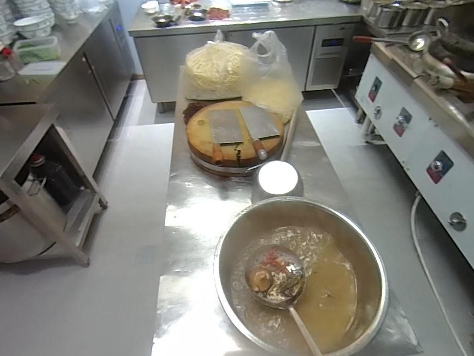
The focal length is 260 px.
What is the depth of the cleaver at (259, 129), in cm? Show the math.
Endpoints: (246, 105), (267, 158)
Real span ~ 20.7 cm
Apparent span = sqrt((267 - 246)**2 + (158 - 105)**2) = 57 px
Depth = focal length * real span / apparent span = 260 * 20.7 / 57 = 94.4 cm
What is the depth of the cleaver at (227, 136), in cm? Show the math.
Endpoints: (215, 109), (220, 163)
Real span ~ 19.9 cm
Apparent span = sqrt((220 - 215)**2 + (163 - 109)**2) = 54 px
Depth = focal length * real span / apparent span = 260 * 19.9 / 54 = 95.8 cm
